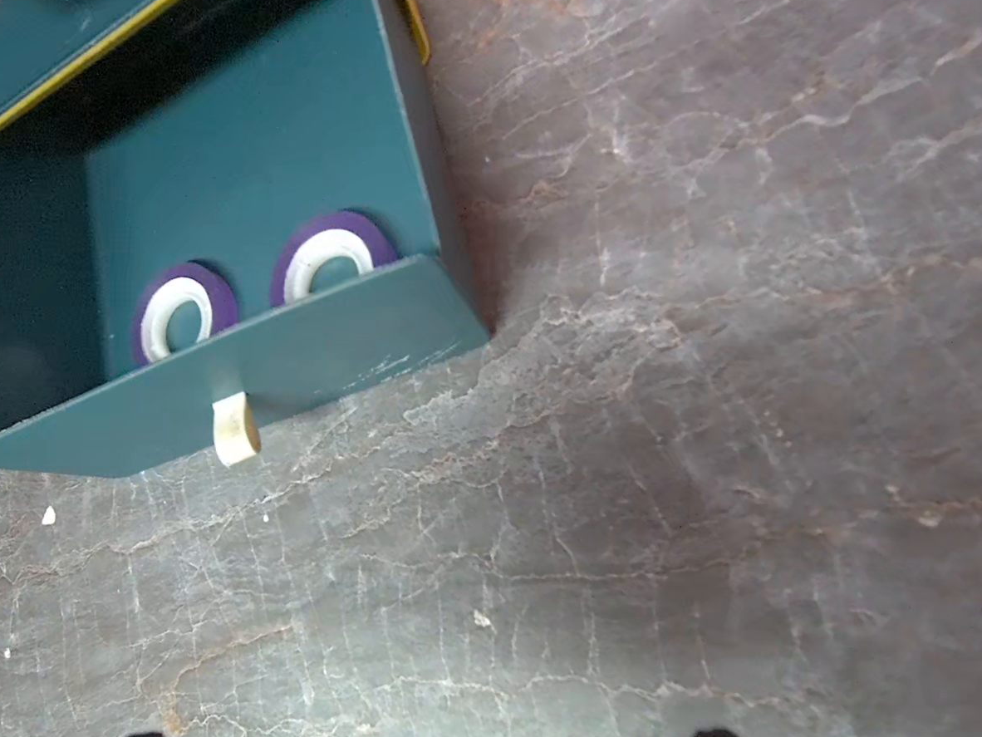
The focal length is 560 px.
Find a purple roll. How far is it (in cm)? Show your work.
Pixel: (337, 236)
Edge pixels: (274, 272), (380, 229)
Apparent span = √((380 - 274)² + (272 - 229)²) = 114 px
Actual span ≈ 4.7 cm
Distance = focal length · actual span / apparent span = 560 · 4.7 / 114 = 23.1 cm
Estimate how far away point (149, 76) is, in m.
0.282
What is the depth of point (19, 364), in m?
0.225
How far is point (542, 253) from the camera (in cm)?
20.2
